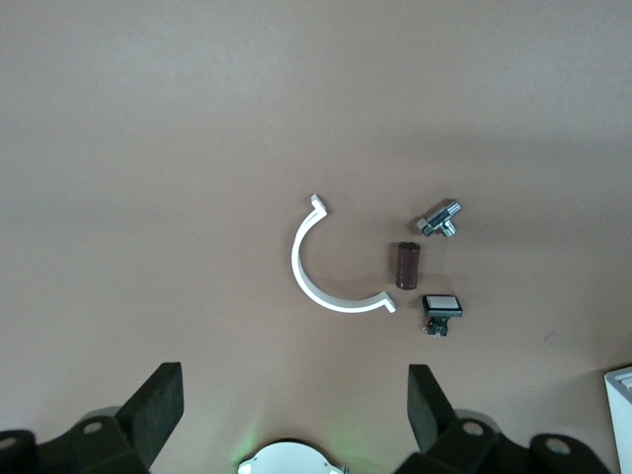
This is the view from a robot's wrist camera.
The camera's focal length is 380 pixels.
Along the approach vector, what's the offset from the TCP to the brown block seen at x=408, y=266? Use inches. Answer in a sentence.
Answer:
Only counting the approach direction, the brown block seen at x=408, y=266 is forward of the fingertip plane by 13.8 inches.
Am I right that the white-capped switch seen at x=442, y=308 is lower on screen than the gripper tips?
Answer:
No.
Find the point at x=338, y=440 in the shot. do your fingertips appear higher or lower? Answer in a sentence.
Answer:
In the shot, the fingertips appear higher than the point at x=338, y=440.
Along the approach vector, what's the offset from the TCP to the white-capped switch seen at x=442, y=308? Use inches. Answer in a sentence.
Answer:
Only counting the approach direction, the white-capped switch seen at x=442, y=308 is forward of the fingertip plane by 14.2 inches.
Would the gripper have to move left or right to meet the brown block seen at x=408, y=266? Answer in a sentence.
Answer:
The brown block seen at x=408, y=266 is positioned to the gripper's right.
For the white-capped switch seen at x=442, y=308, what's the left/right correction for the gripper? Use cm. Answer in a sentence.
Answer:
Measured sideways from the fingers, the position of the white-capped switch seen at x=442, y=308 is 18.1 centimeters right.
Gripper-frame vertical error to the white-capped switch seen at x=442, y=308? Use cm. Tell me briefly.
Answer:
Go 6.3 centimeters down.
